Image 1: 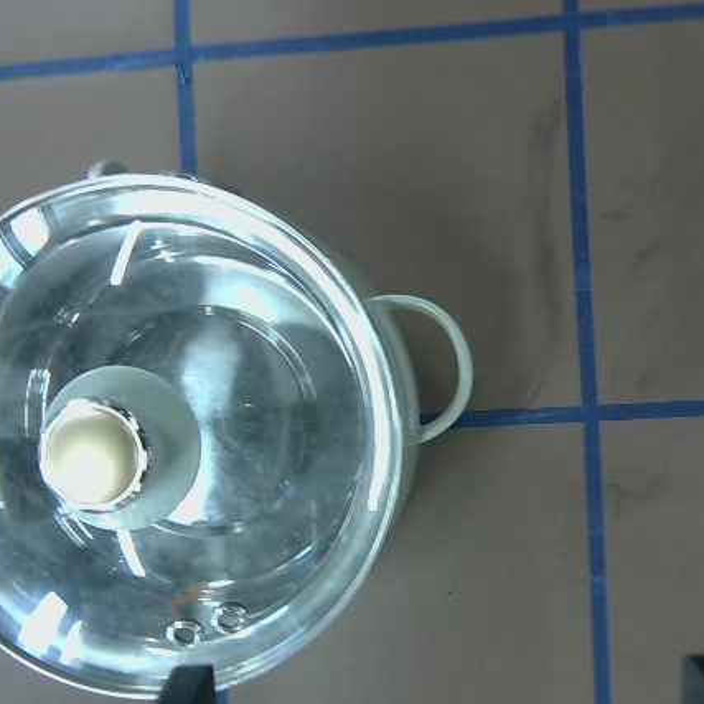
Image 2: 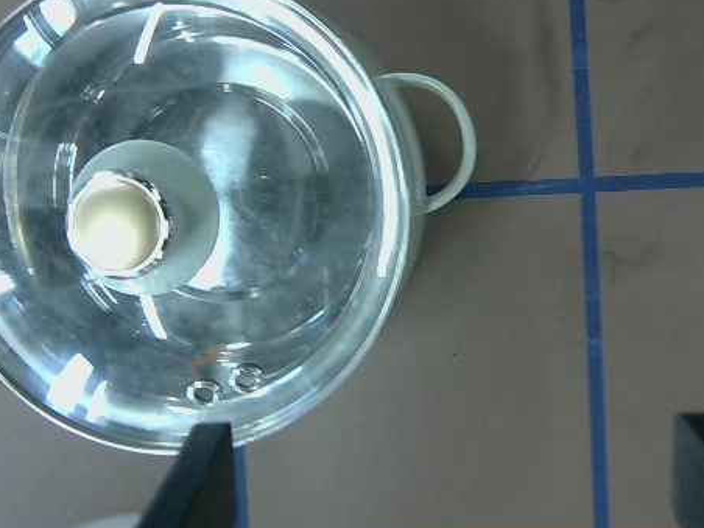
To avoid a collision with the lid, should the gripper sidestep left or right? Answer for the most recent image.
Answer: right
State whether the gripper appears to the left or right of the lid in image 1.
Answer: right
